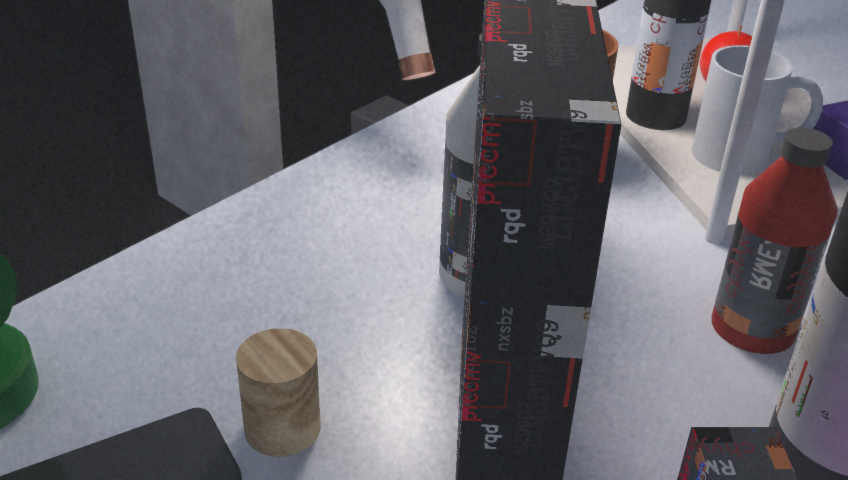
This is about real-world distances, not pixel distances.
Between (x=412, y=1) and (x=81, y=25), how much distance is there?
2.343 meters

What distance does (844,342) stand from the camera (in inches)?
21.20

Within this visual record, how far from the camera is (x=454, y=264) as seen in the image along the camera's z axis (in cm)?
75.4

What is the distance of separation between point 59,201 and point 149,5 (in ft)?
1.781

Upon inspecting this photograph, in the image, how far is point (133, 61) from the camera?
2.752m

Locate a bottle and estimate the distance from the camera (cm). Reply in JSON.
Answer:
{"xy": [777, 247], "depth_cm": 66.8}

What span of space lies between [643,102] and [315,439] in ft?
1.625

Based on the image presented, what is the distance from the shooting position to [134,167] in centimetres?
230.6

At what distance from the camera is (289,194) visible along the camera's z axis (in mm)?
874

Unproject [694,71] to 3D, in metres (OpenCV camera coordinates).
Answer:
(0.257, -0.160, 0.936)

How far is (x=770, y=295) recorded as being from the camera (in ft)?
2.264

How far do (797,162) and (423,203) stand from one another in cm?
33.1

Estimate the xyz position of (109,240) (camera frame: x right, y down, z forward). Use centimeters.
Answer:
(-66.0, 0.1, 207.2)

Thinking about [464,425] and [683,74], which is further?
[683,74]

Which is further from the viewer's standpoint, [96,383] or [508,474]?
[96,383]

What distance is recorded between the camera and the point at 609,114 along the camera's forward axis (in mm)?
408

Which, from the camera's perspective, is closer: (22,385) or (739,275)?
(22,385)

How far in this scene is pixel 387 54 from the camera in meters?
2.833

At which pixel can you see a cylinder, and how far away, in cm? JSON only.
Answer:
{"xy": [279, 391], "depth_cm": 59.6}
